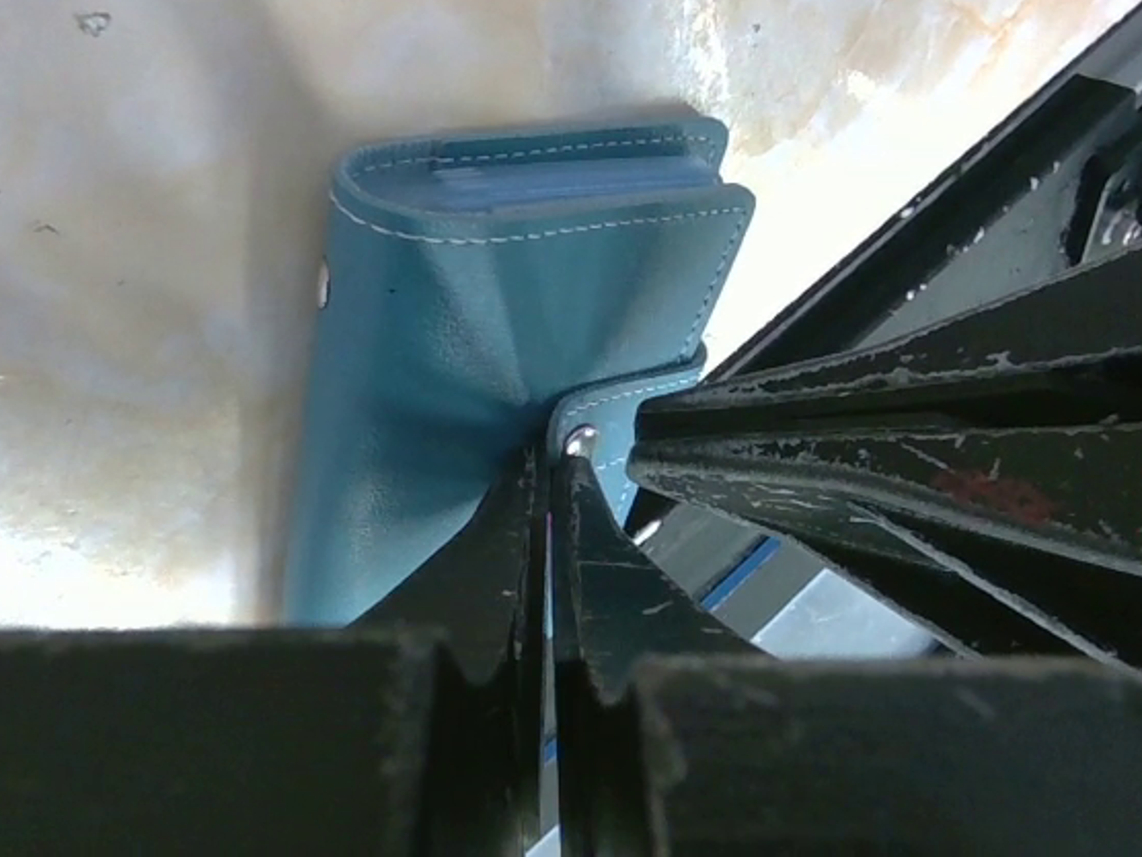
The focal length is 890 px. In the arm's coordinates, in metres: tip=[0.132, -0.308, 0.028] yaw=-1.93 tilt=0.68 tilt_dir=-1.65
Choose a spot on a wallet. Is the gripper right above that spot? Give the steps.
Wallet: at (528, 245)
Spot straight below the gripper: (479, 414)
Error right in the image ≈ -0.004 m
Error up in the image ≈ 0.048 m
Image right, in the arm's axes = (cos(yaw), sin(yaw)) = (cos(-1.93), sin(-1.93)) = (-0.352, -0.936)
Image up, in the arm's axes = (-sin(yaw), cos(yaw)) = (0.936, -0.352)
Move = error right * image right + error up * image up = -0.004 * (-0.352, -0.936) + 0.048 * (0.936, -0.352) = (0.046, -0.013) m
New position = tip + move = (0.132, -0.308) + (0.046, -0.013) = (0.178, -0.321) m
Distance to move = sqrt(0.046^2 + (-0.013)^2) = 0.048 m
Lined up (within 0.02 m)? 0.048 >= 0.02, so no
